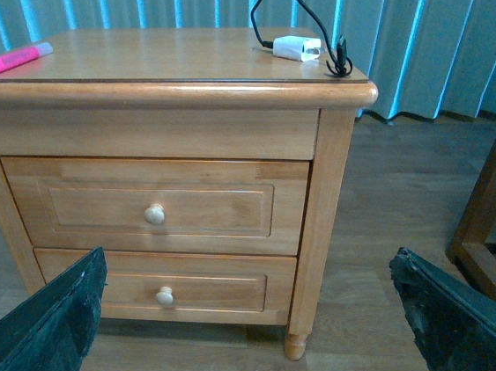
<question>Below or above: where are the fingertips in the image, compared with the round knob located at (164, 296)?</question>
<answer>Above</answer>
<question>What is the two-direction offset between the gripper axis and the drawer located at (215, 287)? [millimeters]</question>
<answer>8 mm left, 328 mm down</answer>
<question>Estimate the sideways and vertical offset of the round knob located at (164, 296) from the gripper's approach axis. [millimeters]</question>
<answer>82 mm left, 335 mm down</answer>
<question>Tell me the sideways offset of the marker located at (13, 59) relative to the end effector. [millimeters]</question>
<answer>249 mm left</answer>
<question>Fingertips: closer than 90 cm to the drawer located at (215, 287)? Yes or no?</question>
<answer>Yes</answer>
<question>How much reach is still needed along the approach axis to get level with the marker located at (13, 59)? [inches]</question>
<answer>~13.9 in</answer>
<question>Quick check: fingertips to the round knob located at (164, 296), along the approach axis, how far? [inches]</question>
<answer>~10.9 in</answer>
